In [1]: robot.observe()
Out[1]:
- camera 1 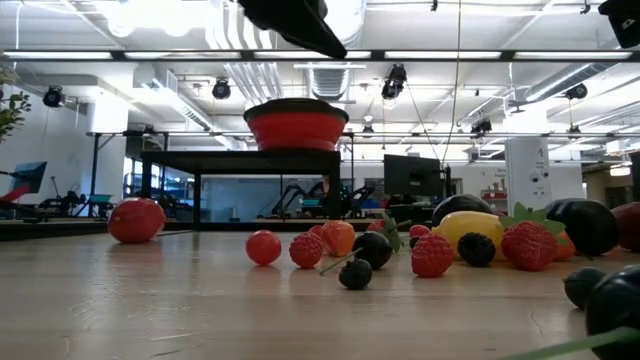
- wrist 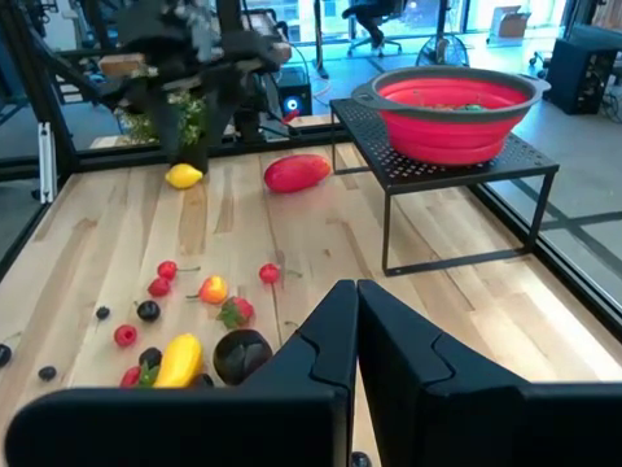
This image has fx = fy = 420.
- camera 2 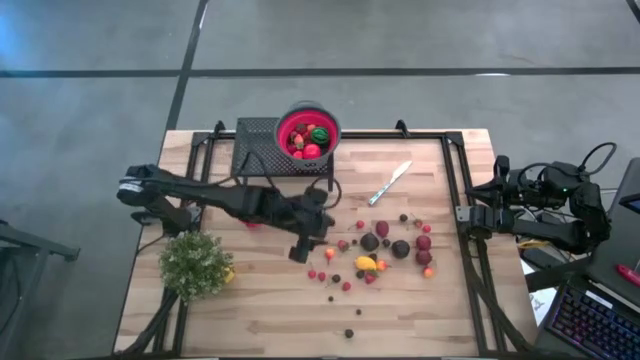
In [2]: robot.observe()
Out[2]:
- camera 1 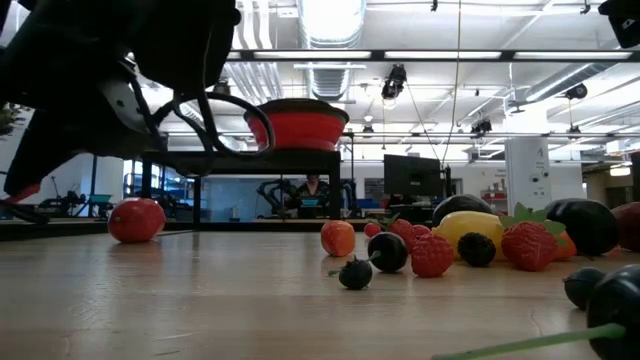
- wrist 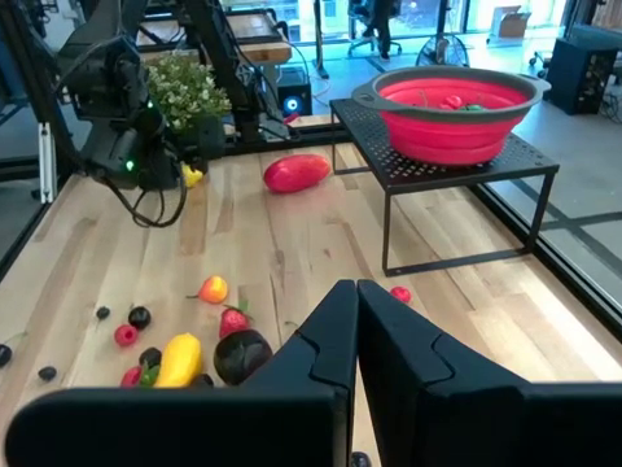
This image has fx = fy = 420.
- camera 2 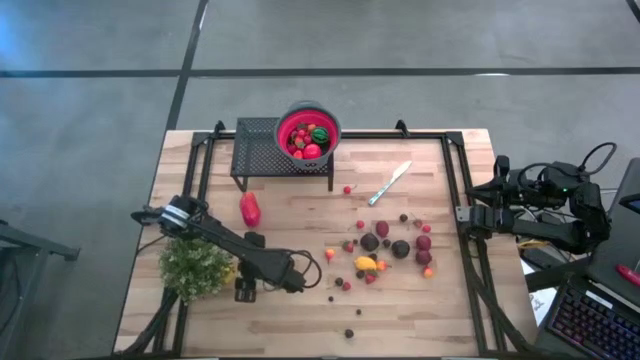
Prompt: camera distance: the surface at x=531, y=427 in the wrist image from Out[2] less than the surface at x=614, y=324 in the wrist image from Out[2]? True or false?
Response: True.

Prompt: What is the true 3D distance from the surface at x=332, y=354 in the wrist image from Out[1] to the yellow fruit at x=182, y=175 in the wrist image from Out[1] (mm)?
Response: 737 mm.

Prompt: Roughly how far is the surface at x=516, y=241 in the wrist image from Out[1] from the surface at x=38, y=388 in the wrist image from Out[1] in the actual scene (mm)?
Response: 609 mm.

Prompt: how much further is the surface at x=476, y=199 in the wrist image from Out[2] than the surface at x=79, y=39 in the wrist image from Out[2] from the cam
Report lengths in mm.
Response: 226 mm.

